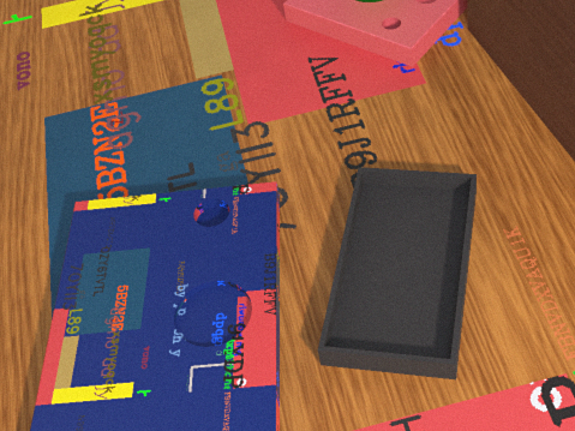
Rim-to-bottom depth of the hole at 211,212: 0.5 centimeters
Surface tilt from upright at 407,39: 89°
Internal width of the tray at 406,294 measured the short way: 4.8 centimeters
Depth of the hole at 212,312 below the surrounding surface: 0.3 centimeters
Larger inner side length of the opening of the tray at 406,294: 9.1 centimeters
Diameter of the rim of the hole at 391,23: 1.0 centimeters
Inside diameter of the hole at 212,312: 3.1 centimeters
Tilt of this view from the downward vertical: 42°
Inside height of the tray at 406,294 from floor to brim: 0.8 centimeters
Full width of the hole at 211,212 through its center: 1.6 centimeters
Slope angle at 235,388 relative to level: 0°
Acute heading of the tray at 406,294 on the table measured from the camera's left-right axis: 78°
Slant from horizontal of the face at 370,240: 0°
